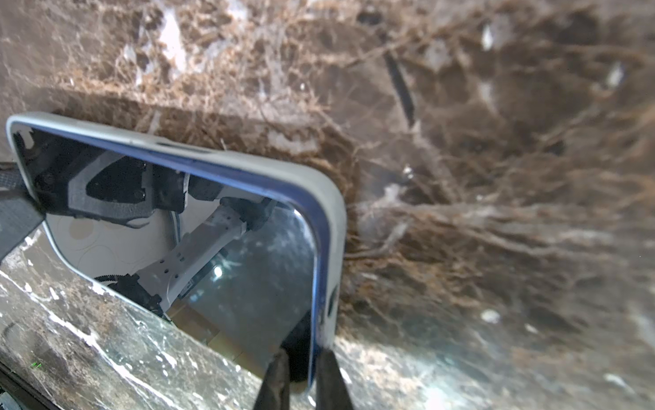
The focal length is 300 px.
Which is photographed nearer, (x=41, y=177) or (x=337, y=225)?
(x=337, y=225)

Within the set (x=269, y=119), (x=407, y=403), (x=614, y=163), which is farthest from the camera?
(x=407, y=403)

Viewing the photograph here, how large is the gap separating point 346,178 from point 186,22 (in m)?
0.062

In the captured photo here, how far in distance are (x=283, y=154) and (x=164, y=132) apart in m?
0.047

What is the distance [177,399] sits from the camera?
0.576ft

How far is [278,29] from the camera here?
73mm

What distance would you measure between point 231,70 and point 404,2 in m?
0.047

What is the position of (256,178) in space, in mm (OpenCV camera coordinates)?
(-19, -7, 77)

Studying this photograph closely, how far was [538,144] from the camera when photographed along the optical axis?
0.210ft

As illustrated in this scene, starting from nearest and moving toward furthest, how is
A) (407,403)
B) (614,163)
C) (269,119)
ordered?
(614,163)
(269,119)
(407,403)

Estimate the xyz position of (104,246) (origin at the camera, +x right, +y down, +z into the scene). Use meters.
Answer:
(-0.091, 0.016, 0.115)

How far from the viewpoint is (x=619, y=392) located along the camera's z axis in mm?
78

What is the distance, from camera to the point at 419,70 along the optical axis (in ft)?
0.216

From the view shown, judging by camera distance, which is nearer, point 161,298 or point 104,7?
point 104,7

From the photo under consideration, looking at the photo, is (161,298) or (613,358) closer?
(613,358)

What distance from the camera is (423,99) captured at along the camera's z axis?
0.068m

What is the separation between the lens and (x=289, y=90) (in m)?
0.078

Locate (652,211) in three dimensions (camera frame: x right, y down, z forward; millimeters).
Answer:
(62, 1, 62)

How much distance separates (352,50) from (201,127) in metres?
0.053

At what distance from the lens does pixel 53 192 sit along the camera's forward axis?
0.115 meters

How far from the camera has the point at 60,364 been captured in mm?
244

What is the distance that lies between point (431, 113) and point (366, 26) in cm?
2.3
